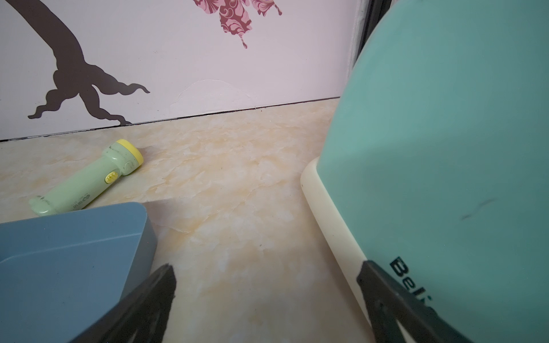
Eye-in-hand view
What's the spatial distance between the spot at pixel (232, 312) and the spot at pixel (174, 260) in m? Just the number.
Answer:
0.078
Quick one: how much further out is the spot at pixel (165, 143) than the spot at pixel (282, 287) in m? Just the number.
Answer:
0.185
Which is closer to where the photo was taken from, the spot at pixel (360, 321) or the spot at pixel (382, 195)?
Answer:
spot at pixel (382, 195)
